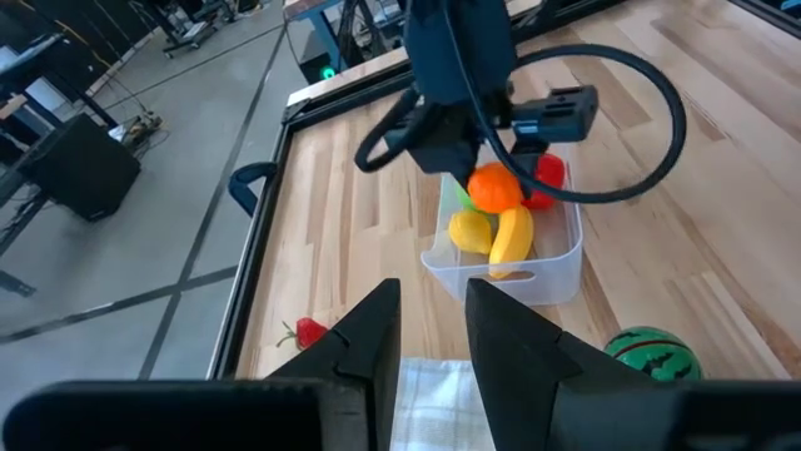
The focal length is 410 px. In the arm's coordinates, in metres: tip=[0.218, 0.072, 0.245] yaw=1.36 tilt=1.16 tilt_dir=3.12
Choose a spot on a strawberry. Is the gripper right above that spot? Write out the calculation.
Strawberry: at (309, 330)
Spot straight below the gripper: below the image
Gap right in the image ≈ -0.222 m
Gap up in the image ≈ 0.168 m
Image right, in the arm's axes = (cos(yaw), sin(yaw)) = (cos(1.36), sin(1.36)) = (0.209, 0.978)
Image up, in the arm's axes = (-sin(yaw), cos(yaw)) = (-0.978, 0.209)
Move = gap right × image right + gap up × image up = -0.222 × (0.209, 0.978) + 0.168 × (-0.978, 0.209) = (-0.211, -0.182) m
Target = tip + move = (0.218, 0.072) + (-0.211, -0.182) = (0.007, -0.110) m
Distance to move = √((-0.211)² + (-0.182)²) = 0.279 m
Lined up (within 0.02 m)? 0.279 ≥ 0.02, so no
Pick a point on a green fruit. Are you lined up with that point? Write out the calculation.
Green fruit: at (643, 346)
Spot straight below the gripper: below the image
Gap right in the image ≈ 0.079 m
Gap up in the image ≈ 0.071 m
Image right, in the arm's axes = (cos(yaw), sin(yaw)) = (cos(1.36), sin(1.36)) = (0.209, 0.978)
Image up, in the arm's axes = (-sin(yaw), cos(yaw)) = (-0.978, 0.209)
Move = gap right × image right + gap up × image up = 0.079 × (0.209, 0.978) + 0.071 × (-0.978, 0.209) = (-0.053, 0.092) m
Target = tip + move = (0.218, 0.072) + (-0.053, 0.092) = (0.165, 0.164) m
Distance to move = √((-0.053)² + 0.092²) = 0.106 m
Lined up (within 0.02 m)? 0.106 ≥ 0.02, so no
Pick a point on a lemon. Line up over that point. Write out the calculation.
Lemon: at (468, 227)
Spot straight below the gripper: below the image
Gap right in the image ≈ -0.027 m
Gap up in the image ≈ 0.227 m
Image right, in the arm's axes = (cos(yaw), sin(yaw)) = (cos(1.36), sin(1.36)) = (0.209, 0.978)
Image up, in the arm's axes = (-sin(yaw), cos(yaw)) = (-0.978, 0.209)
Move = gap right × image right + gap up × image up = -0.027 × (0.209, 0.978) + 0.227 × (-0.978, 0.209) = (-0.228, 0.021) m
Target = tip + move = (0.218, 0.072) + (-0.228, 0.021) = (-0.010, 0.093) m
Distance to move = √((-0.228)² + 0.021²) = 0.229 m
Lined up before the move (within 0.02 m)? 0.229 ≥ 0.02, so no
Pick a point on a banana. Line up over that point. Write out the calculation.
Banana: at (516, 221)
Spot straight below the gripper: below the image
Gap right in the image ≈ 0.020 m
Gap up in the image ≈ 0.218 m
Image right, in the arm's axes = (cos(yaw), sin(yaw)) = (cos(1.36), sin(1.36)) = (0.209, 0.978)
Image up, in the arm's axes = (-sin(yaw), cos(yaw)) = (-0.978, 0.209)
Move = gap right × image right + gap up × image up = 0.020 × (0.209, 0.978) + 0.218 × (-0.978, 0.209) = (-0.209, 0.065) m
Target = tip + move = (0.218, 0.072) + (-0.209, 0.065) = (0.009, 0.137) m
Distance to move = √((-0.209)² + 0.065²) = 0.219 m
Lined up before the move (within 0.02 m)? 0.219 ≥ 0.02, so no
